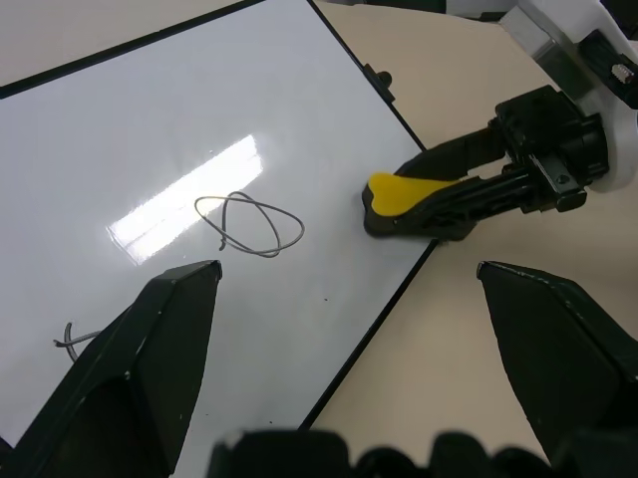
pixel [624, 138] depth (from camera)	17.4 centimeters.
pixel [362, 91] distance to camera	27.2 centimeters.
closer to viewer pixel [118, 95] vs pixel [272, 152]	Pixel [118, 95].
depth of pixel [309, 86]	24.7 centimeters.
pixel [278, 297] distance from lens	19.7 centimeters.
